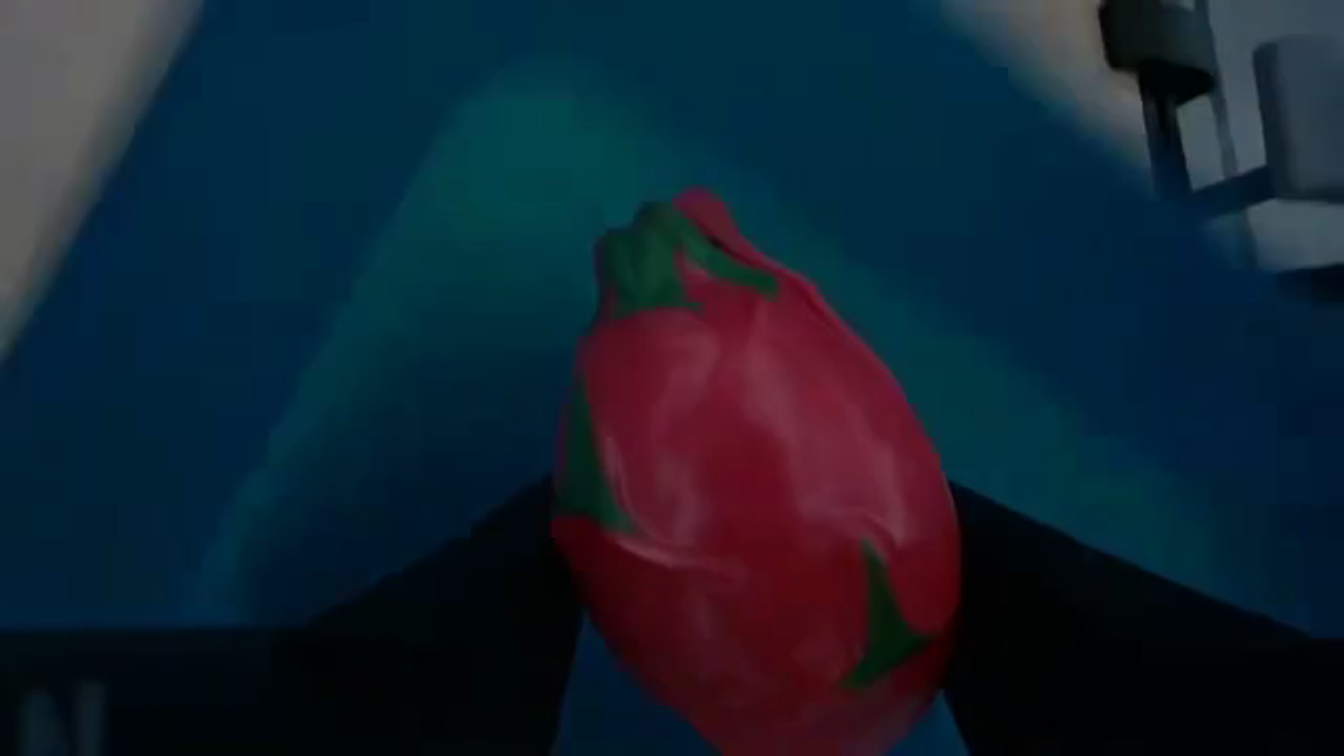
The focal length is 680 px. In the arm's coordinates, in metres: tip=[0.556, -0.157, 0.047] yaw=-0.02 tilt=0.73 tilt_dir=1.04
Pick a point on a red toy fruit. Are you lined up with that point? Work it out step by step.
Red toy fruit: pixel (746, 549)
Going straight down, the gripper lands at: (739, 502)
Gap right in the image ≈ -0.017 m
Gap up in the image ≈ -0.008 m
Image right, in the arm's axes = (cos(yaw), sin(yaw)) = (cos(-0.02), sin(-0.02)) = (1.000, -0.020)
Image up, in the arm's axes = (-sin(yaw), cos(yaw)) = (0.020, 1.000)
Move = gap right * image right + gap up * image up = -0.017 * (1.000, -0.020) + (-0.008) * (0.020, 1.000) = (-0.017, -0.008) m
New position = tip + move = (0.556, -0.157) + (-0.017, -0.008) = (0.539, -0.165) m
Length of the move = sqrt((-0.017)^2 + (-0.008)^2) = 0.019 m
Lined up (within 0.02 m)? 0.019 < 0.02, so yes
